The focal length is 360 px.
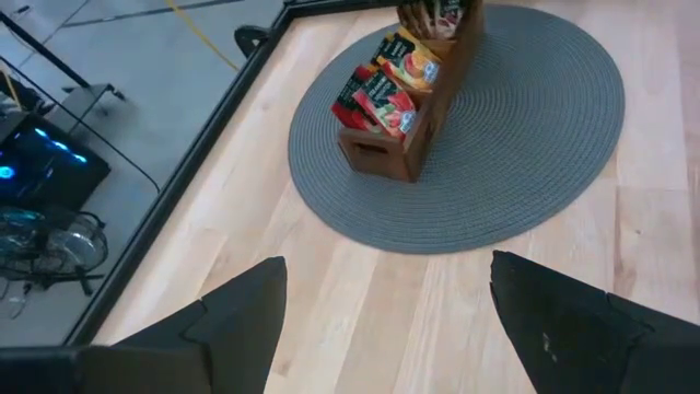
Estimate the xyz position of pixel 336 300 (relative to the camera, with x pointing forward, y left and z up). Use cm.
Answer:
(33.1, 1.5, -9.3)

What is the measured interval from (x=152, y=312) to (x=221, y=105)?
0.307m

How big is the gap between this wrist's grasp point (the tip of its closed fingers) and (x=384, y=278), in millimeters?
224

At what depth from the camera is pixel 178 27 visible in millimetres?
2969

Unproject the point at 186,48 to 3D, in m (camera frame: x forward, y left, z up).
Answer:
(2.701, 1.278, 1.168)

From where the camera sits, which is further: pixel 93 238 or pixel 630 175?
pixel 93 238

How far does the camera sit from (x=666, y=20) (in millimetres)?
370

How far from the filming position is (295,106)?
50.1 cm

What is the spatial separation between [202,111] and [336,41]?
1870 mm

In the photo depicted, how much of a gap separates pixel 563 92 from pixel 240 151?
1.305ft

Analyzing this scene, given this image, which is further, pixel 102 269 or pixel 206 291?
pixel 102 269

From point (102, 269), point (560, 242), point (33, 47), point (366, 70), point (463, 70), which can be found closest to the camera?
point (560, 242)

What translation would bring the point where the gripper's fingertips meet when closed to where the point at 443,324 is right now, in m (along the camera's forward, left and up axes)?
(0.180, -0.064, -0.082)

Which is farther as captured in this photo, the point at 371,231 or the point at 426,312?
the point at 371,231

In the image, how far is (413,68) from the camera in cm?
38.3

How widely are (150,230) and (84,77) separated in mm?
3477

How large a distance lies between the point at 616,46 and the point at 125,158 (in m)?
2.456

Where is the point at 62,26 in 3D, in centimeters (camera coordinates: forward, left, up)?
(376.2, 311.2, 186.7)

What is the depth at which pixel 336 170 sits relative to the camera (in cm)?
41.1

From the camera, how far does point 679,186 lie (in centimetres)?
28.3

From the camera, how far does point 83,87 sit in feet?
8.305

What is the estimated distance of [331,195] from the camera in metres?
0.395

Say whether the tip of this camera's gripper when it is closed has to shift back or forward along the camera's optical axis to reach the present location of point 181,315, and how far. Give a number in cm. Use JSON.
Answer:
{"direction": "back", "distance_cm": 4.3}

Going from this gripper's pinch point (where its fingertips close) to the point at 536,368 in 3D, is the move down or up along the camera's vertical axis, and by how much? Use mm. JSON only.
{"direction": "down", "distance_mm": 20}

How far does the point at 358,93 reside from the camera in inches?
12.88

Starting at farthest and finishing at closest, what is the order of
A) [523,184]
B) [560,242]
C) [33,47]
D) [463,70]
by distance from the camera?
[33,47] → [463,70] → [523,184] → [560,242]

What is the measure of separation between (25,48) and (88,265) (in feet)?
6.389
